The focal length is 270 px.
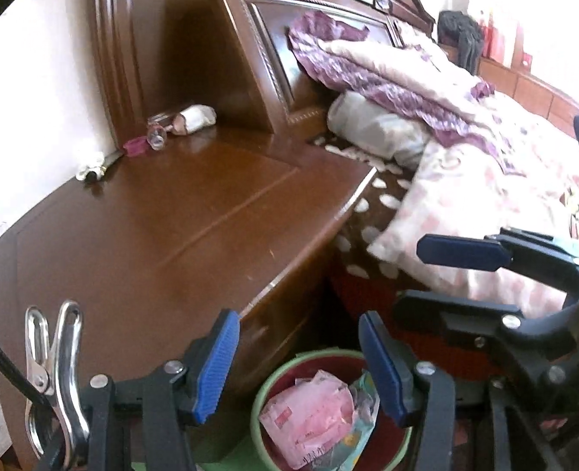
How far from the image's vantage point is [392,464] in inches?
9.86

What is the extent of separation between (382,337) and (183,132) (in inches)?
16.24

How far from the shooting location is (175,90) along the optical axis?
1.328ft

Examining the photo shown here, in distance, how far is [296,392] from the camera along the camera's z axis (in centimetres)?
33.4

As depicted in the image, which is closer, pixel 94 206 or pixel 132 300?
pixel 132 300

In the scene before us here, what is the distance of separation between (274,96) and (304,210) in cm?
24.0

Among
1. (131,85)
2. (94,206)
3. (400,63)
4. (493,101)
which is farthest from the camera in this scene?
(493,101)

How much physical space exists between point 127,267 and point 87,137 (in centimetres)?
31.7

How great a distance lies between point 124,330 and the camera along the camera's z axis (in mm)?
145

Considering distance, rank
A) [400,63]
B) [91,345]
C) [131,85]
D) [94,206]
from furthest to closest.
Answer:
1. [400,63]
2. [131,85]
3. [94,206]
4. [91,345]

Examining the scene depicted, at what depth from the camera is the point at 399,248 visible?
26.5cm

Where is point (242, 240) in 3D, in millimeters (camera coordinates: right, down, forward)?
(-36, 4, 205)

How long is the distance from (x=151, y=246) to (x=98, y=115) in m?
0.32

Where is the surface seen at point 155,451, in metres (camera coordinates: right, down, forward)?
(-0.032, 0.049, 0.040)

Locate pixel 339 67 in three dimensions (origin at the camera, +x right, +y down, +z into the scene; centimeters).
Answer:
(8.8, -30.9, 41.1)

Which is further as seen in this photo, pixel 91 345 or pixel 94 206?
pixel 94 206

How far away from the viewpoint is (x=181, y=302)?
0.16 meters

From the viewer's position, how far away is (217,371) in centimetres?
8.4

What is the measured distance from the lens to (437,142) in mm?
361

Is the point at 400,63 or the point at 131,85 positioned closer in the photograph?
the point at 131,85

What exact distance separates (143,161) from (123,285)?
231mm

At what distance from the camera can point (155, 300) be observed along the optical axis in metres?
0.16

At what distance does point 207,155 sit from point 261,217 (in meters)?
0.16
